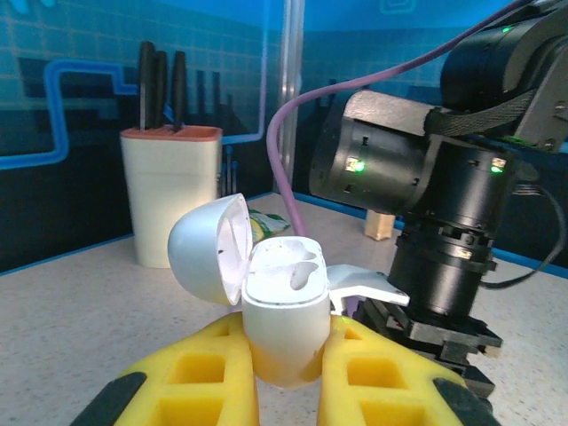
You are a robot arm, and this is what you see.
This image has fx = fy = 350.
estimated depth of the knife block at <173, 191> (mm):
485
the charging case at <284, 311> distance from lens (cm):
6.8
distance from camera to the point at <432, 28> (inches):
26.7
